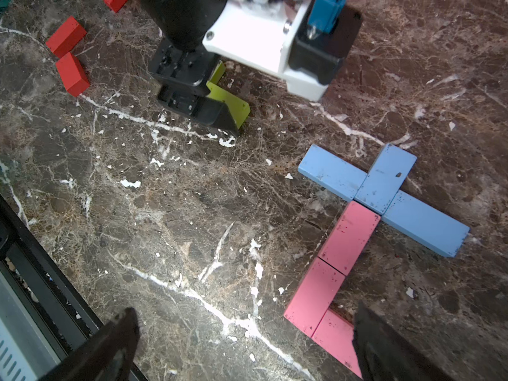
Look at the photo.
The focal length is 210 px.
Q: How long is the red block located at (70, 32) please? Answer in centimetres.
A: 6.0
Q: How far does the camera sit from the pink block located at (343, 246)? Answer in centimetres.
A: 19.8
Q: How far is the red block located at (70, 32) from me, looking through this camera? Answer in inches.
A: 13.3
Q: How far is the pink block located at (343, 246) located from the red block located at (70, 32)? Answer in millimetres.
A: 486
